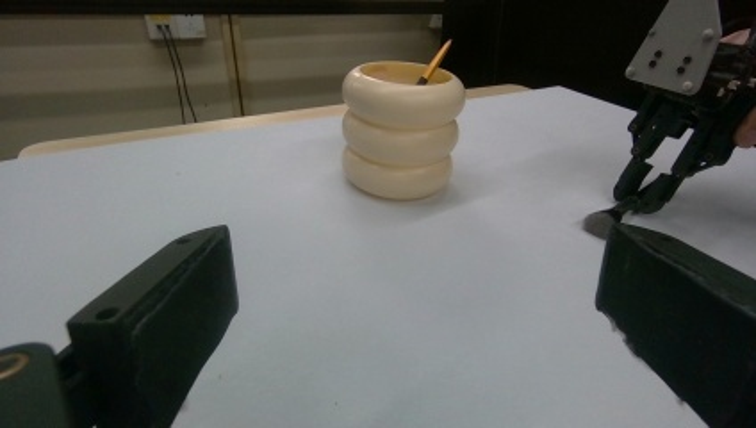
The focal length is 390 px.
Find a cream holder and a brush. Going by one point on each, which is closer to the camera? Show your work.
Cream holder: at (400, 129), depth: about 30.0 cm
Brush: at (437, 59), depth: about 33.8 cm
Compare the depths: 30.0 < 33.8
Closer: cream holder
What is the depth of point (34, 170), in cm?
34.4
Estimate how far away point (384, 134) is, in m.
0.303
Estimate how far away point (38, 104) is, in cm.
112.5
